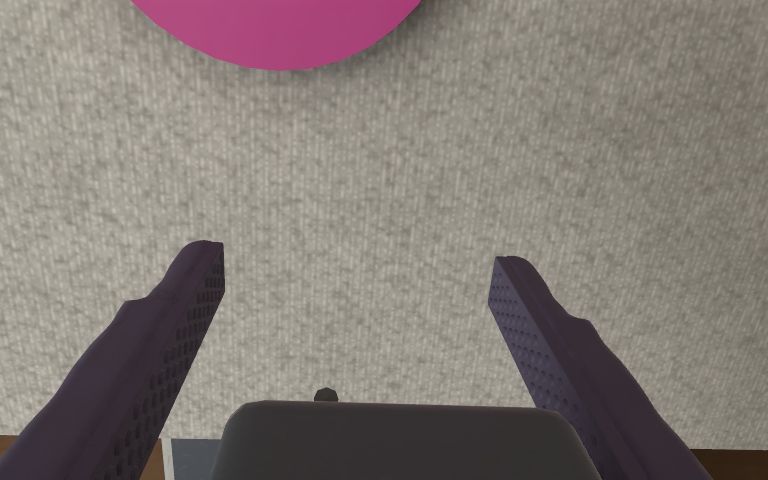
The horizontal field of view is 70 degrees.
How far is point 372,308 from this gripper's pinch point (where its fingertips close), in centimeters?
8.5

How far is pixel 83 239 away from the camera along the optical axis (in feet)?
0.756

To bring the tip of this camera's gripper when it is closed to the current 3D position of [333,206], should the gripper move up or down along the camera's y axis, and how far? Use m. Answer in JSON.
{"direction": "up", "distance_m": 0.024}

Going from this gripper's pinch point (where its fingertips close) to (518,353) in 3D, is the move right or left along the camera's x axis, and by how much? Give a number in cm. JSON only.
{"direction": "right", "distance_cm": 4.1}

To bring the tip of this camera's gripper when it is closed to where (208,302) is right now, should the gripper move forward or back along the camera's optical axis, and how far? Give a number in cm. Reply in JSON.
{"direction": "back", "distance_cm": 2.2}

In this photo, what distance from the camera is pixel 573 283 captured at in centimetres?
25.2

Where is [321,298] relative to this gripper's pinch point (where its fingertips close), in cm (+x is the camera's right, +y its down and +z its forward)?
(-2.1, 1.6, 7.9)

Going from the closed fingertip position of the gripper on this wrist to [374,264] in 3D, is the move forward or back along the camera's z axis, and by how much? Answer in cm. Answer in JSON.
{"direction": "forward", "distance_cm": 7.4}

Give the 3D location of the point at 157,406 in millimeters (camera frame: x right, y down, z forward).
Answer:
(-44, 32, 106)

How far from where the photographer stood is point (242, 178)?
0.224 metres

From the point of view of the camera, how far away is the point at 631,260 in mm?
249

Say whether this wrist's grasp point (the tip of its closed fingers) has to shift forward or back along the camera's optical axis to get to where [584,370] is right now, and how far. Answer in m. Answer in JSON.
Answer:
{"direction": "back", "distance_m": 0.056}

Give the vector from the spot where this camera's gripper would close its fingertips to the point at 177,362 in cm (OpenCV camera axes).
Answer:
(-3.8, 1.7, -4.8)

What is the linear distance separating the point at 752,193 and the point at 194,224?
24.1cm

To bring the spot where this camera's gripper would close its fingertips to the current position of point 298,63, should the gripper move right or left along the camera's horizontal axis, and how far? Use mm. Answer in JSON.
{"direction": "left", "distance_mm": 22}

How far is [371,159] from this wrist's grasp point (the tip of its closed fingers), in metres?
0.071

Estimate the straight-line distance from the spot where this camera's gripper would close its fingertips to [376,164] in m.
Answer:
0.071

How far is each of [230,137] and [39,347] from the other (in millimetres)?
134

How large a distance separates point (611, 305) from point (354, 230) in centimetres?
12.6

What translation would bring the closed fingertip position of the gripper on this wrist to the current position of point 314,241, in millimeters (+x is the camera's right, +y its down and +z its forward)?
(-23, -10, 69)
